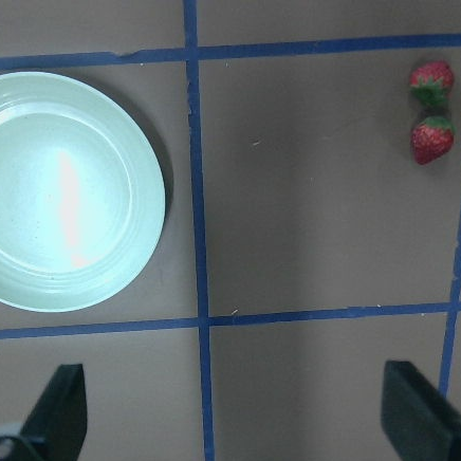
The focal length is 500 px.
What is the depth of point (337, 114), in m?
0.41
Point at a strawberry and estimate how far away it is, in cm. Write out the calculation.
Location: (432, 137)
Edges: (423, 120), (440, 155)
Apparent span = √((440 - 423)² + (155 - 120)²) = 39 px
True span ≈ 3.2 cm
Depth = focal length × true span / apparent span = 500 × 3.2 / 39 = 41.0 cm
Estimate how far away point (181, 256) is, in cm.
44.6
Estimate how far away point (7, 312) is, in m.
0.46
